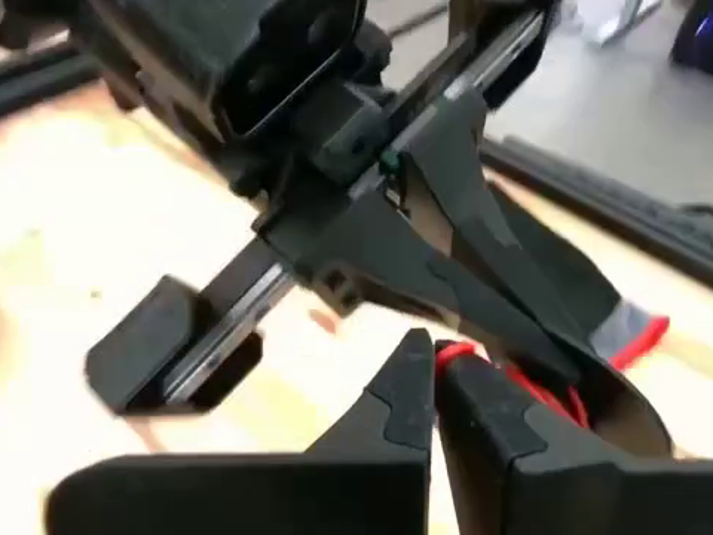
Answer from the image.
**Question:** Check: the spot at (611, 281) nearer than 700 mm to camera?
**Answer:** yes

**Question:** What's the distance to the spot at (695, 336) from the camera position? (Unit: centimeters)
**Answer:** In this image, the depth of the spot at (695, 336) is roughly 34.3 cm.

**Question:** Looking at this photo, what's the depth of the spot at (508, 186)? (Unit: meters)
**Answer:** The distance between the lens and the spot at (508, 186) is 0.458 m.

